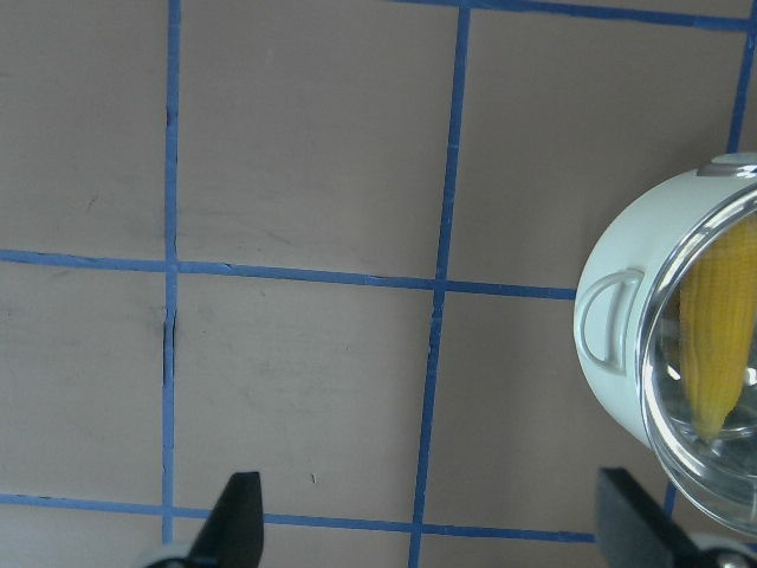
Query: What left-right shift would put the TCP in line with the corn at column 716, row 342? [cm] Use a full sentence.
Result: Taken left-right from the claw, the corn at column 716, row 342 is located 23.8 centimetres to the right.
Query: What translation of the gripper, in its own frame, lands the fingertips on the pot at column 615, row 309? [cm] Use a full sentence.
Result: To bring the fingertips to the pot at column 615, row 309, the gripper must move 15.1 centimetres to the right, 1.7 centimetres up and 22.5 centimetres forward.
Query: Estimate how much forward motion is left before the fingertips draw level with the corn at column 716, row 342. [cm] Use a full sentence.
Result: Only counting the approach direction, the corn at column 716, row 342 is forward of the fingertip plane by 24.8 centimetres.
